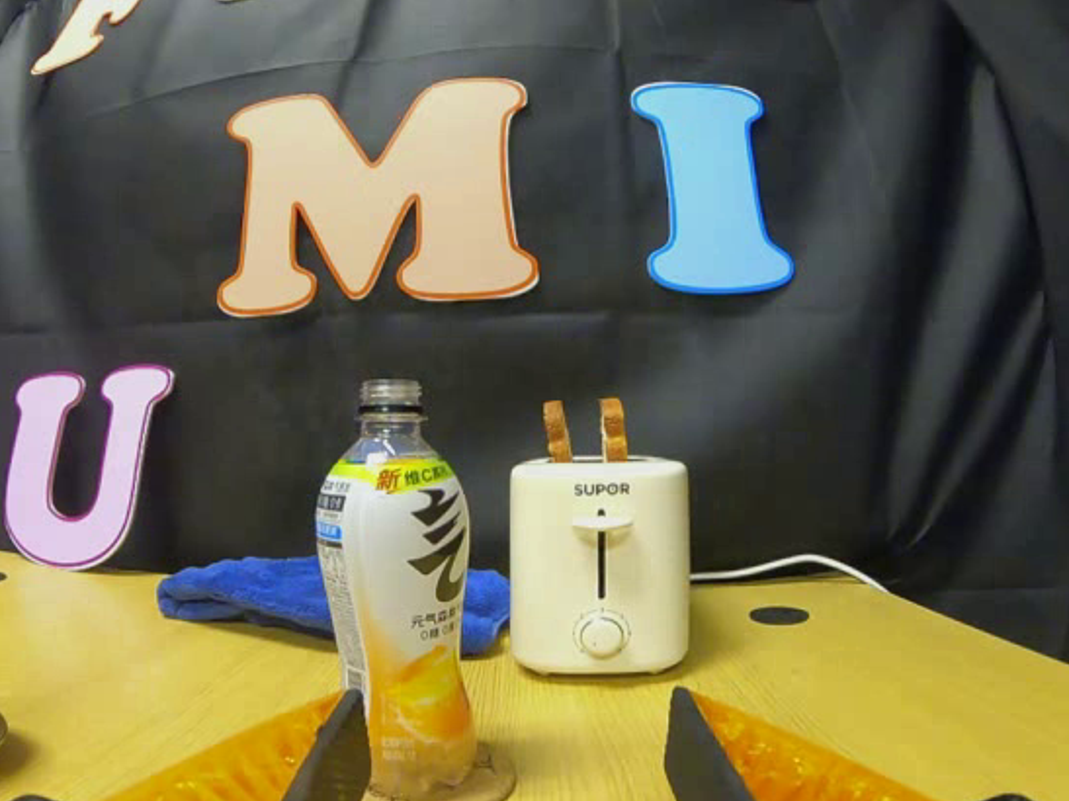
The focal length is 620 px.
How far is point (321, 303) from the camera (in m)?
0.642
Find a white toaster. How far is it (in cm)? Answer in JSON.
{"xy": [598, 510], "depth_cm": 38.7}
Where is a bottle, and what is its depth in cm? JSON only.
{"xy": [391, 497], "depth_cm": 22.3}
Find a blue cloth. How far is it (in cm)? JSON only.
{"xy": [253, 589], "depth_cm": 45.9}
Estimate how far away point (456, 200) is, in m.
0.632
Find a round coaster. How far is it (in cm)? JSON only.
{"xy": [477, 794], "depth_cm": 24.0}
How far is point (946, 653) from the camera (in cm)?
36.1
